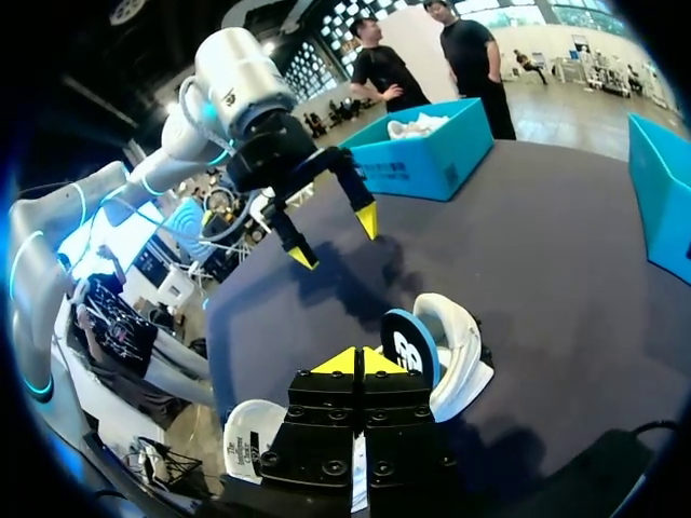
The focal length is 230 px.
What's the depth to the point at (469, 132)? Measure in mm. Its depth is about 401 millimeters.
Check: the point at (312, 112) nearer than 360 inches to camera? yep
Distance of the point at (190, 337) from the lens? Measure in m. Close to 2.577 meters.
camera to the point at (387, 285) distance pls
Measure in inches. About 14.0 inches.
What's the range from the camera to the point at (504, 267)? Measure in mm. Somewhere near 268 millimeters.
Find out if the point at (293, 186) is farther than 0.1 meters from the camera yep
